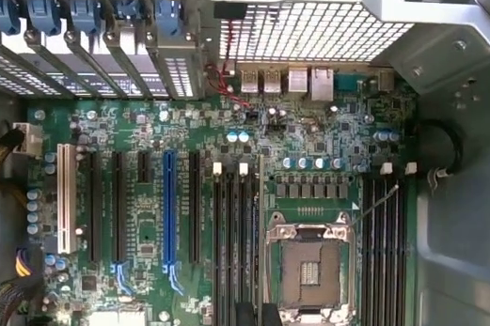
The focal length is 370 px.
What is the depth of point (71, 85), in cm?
26.8
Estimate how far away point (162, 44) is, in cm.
19.4
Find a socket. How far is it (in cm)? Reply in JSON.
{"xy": [308, 274], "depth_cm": 30.9}
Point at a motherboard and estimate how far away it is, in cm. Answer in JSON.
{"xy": [144, 246], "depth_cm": 30.5}
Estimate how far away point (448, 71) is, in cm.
21.9
